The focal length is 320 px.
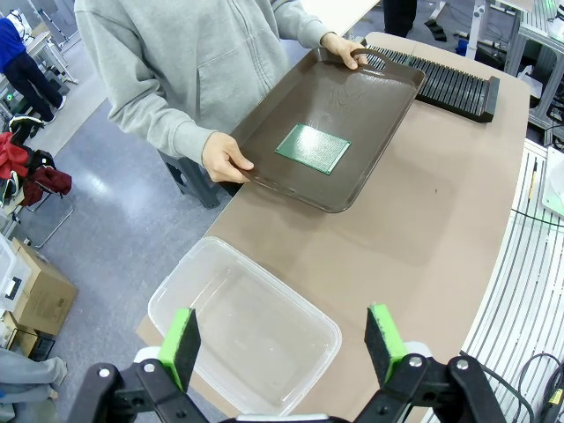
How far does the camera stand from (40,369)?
130.3 cm

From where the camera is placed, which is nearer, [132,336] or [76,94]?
[132,336]

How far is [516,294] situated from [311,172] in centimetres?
59.5

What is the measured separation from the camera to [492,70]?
2.558 feet

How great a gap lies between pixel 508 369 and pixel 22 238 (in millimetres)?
3251

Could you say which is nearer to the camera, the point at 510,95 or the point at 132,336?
the point at 510,95

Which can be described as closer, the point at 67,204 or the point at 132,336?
the point at 132,336

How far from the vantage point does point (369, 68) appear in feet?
2.10

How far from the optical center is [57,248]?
197.5cm

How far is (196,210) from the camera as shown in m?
1.86

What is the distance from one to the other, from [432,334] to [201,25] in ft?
2.40

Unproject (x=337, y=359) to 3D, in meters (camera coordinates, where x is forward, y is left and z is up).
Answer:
(0.534, -0.102, -0.261)

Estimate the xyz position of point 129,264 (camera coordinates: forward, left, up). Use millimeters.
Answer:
(1767, 931, -299)

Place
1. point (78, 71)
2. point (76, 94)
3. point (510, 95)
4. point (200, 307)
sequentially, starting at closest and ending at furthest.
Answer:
point (200, 307), point (510, 95), point (76, 94), point (78, 71)

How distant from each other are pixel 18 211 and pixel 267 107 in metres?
3.03

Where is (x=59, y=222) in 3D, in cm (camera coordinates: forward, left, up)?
(209.5, 177.0, -5.4)

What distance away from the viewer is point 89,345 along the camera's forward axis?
1556 mm

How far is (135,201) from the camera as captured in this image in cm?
199.7

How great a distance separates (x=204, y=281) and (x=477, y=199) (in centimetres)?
62.4

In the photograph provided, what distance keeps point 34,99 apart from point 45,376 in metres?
2.91

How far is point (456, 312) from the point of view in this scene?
52.3cm

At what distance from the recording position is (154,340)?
2.026ft

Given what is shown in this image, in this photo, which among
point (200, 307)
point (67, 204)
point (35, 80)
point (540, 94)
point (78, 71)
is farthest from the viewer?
point (78, 71)
